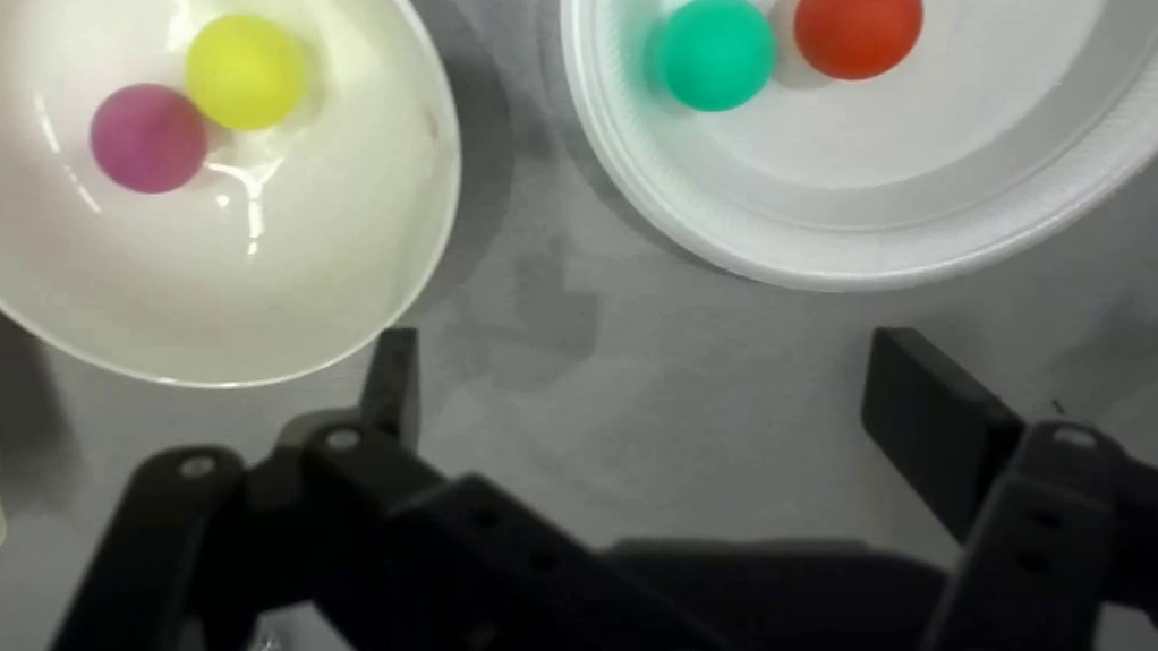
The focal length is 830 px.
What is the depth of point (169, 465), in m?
0.107
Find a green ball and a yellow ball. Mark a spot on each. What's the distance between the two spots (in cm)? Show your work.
Green ball: at (718, 54), depth ~ 28.1 cm
Yellow ball: at (245, 73), depth ~ 27.3 cm
Gap across the image ~ 15.8 cm
Depth gap = 28.1 - 27.3 = 0.8 cm
Straight-line distance = sqrt(gap across the image**2 + depth gap**2) = sqrt(15.8**2 + 0.8**2) = 15.8 cm
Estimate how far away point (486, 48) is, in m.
0.316
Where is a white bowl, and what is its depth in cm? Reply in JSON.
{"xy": [282, 292], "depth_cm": 32.1}
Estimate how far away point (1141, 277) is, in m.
0.348
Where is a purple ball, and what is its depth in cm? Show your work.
Position in the image: (147, 139)
Edge pixels: (148, 84), (148, 194)
Span in pixels = 194 - 84 = 110 px
Physical span ~ 4.0 cm
Distance = focal length * physical span / span in pixels = 830 * 4.0 / 110 = 30.2 cm
